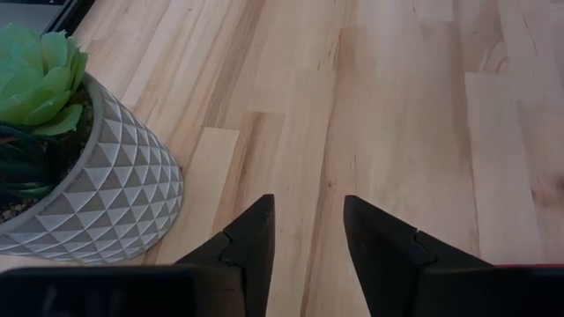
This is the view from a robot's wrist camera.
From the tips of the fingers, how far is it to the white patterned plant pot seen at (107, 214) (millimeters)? 156 millimeters
